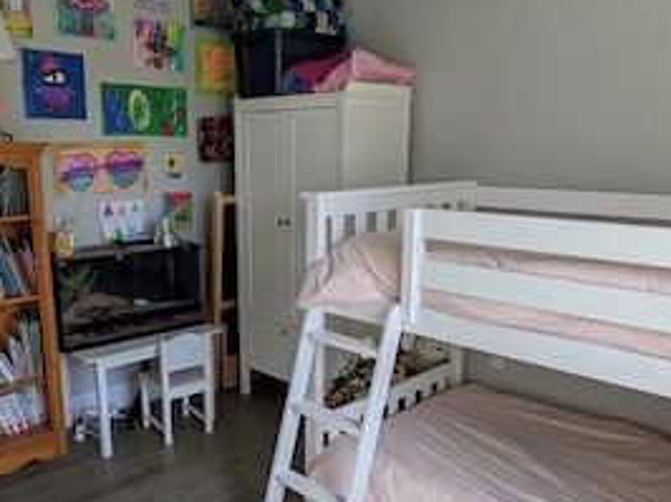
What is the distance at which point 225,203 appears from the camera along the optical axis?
3.62 metres

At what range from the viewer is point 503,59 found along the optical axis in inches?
120

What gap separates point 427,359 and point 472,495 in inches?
38.4

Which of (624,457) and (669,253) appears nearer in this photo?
(669,253)

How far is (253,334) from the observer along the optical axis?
3607 mm

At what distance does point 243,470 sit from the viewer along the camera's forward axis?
284 cm

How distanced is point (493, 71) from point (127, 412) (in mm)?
2290

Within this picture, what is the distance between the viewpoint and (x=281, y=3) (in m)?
3.28

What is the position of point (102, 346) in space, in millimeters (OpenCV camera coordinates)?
(-1048, 435, 3004)

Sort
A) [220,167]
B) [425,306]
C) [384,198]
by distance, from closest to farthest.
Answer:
1. [425,306]
2. [384,198]
3. [220,167]

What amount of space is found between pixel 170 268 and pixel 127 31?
1.12 meters

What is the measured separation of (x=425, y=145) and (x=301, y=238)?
719 mm

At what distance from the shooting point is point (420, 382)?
2.91 m

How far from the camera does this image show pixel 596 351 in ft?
5.83

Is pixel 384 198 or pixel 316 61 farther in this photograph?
pixel 316 61

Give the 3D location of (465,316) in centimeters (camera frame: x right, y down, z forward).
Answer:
(36, 20, 201)

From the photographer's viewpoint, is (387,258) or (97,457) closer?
(387,258)

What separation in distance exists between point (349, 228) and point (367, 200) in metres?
0.12

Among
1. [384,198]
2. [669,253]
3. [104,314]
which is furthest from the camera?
[104,314]

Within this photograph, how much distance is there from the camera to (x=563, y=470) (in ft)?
7.64

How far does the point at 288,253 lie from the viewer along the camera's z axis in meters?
3.36

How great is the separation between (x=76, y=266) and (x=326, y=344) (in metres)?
1.32

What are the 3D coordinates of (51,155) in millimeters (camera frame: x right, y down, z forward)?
(-1274, -417, 3059)
